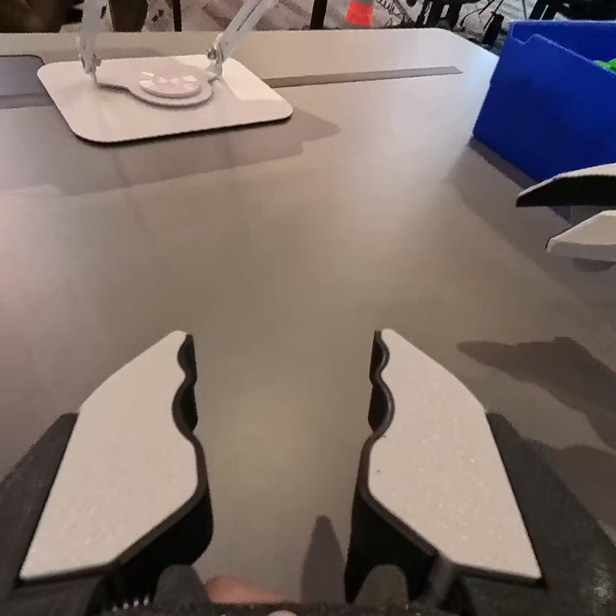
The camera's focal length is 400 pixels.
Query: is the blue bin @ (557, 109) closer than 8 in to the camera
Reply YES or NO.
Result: NO
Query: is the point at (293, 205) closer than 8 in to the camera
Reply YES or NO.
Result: NO
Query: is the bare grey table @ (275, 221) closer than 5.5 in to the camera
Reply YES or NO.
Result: NO
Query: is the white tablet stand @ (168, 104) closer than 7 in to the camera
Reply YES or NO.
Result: NO
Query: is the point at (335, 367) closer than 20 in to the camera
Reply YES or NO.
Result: YES
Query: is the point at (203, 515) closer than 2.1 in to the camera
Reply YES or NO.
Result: NO
